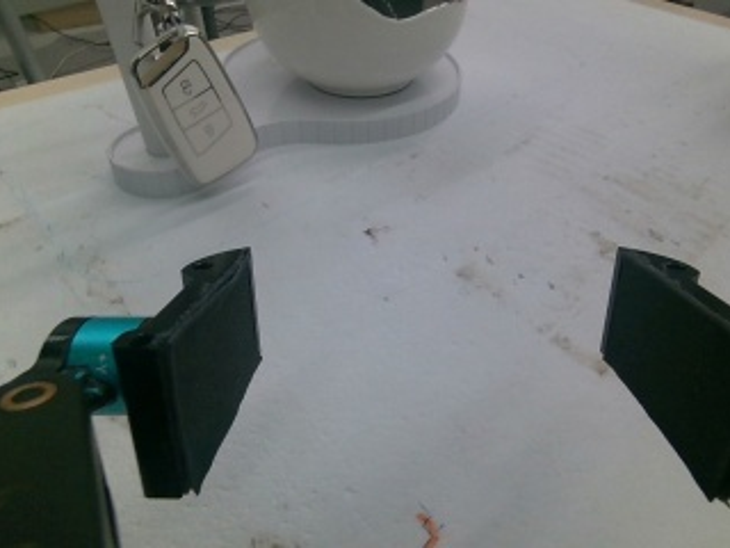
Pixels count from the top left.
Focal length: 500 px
<question>Is the white bowl located at 361,44 nearer the camera than the car key located at 195,108 is? Return a boolean.</question>
<answer>False</answer>
<question>What's the distance from my viewpoint to the surface at 464,453? No need to be exact. Spell it out.</question>
<answer>Sixteen centimetres</answer>
<question>Which object lies further away from the lens, the surface at 649,149 or the surface at 653,67?</question>
<answer>The surface at 653,67</answer>
